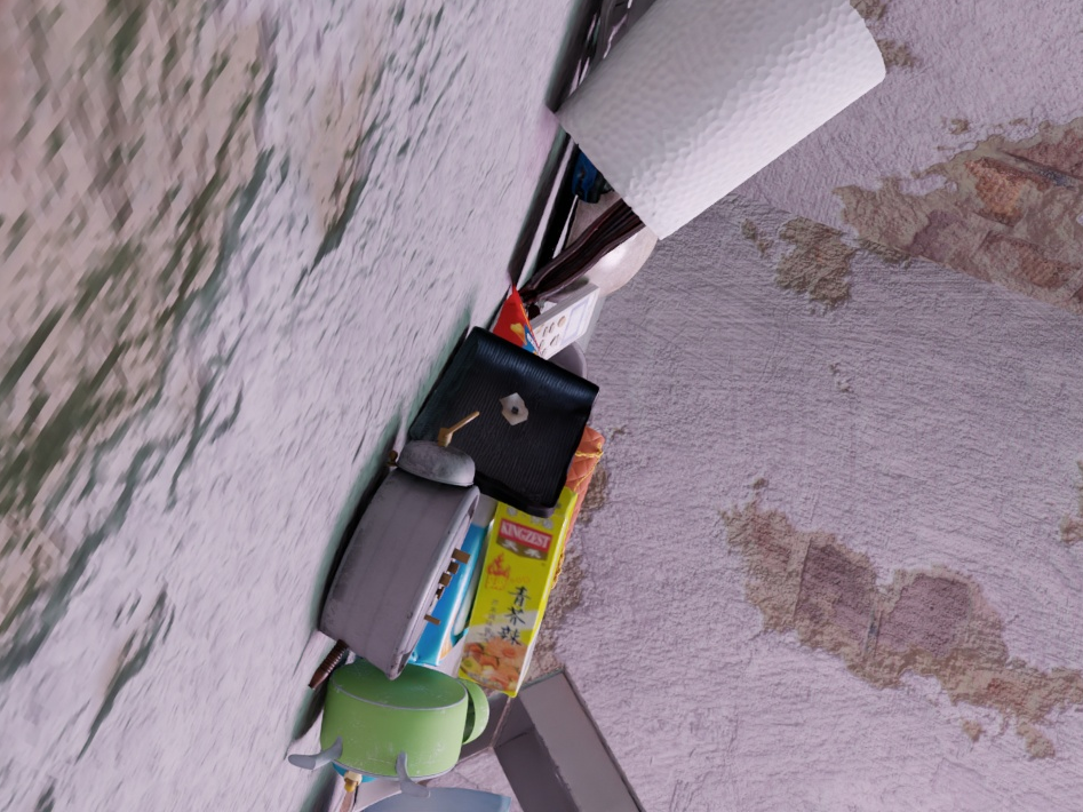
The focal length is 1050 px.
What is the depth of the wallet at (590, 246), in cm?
76.1
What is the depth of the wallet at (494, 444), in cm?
60.1
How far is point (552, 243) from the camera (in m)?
0.887
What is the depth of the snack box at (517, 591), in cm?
62.9
